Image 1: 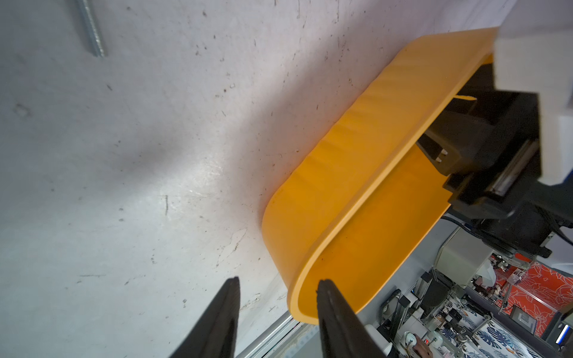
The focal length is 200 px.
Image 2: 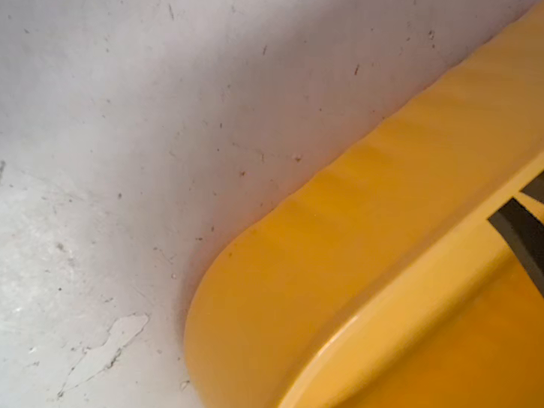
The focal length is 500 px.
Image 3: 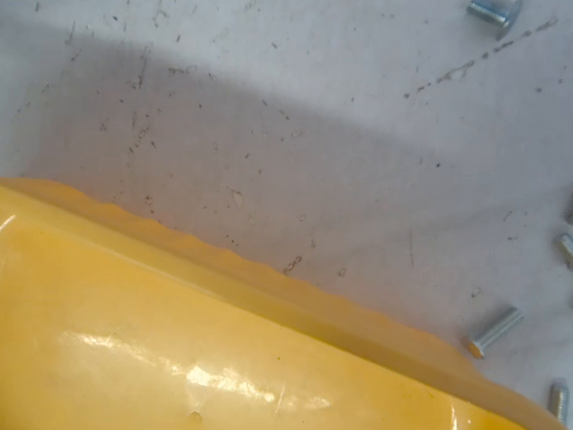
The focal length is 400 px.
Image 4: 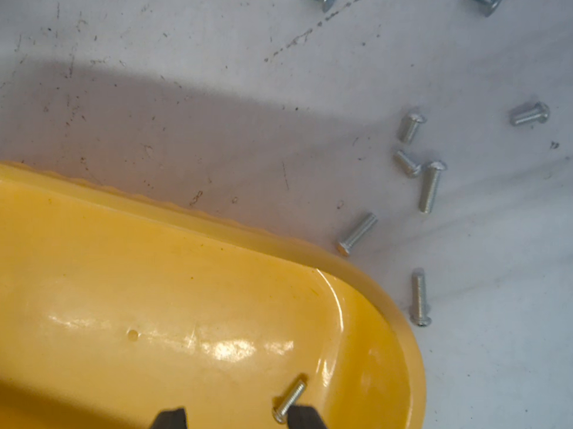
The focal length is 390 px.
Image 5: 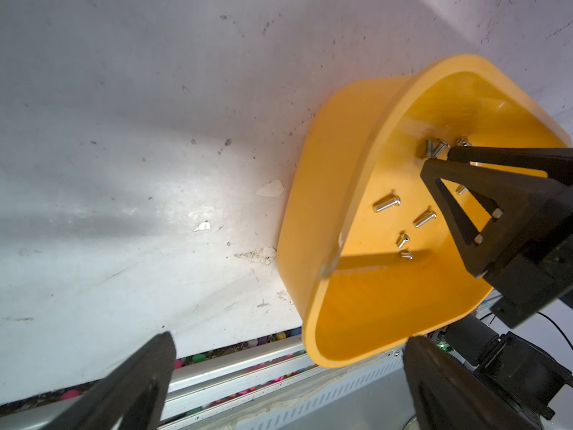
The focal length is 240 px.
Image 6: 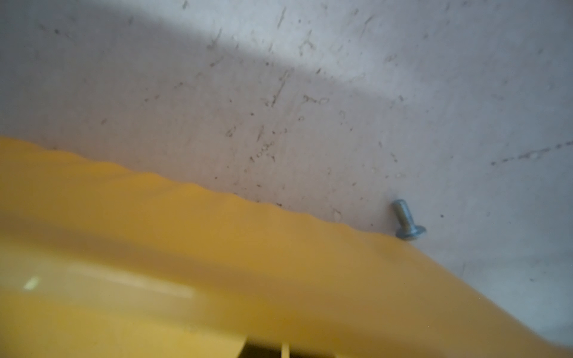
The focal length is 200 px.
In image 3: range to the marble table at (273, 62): 0.154 meters
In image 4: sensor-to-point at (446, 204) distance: 0.203 meters
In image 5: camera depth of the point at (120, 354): 0.150 meters
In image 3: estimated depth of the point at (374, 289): 0.159 meters
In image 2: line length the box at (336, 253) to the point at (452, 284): 0.149 meters
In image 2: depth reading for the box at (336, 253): 0.139 meters
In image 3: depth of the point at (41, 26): 0.158 meters
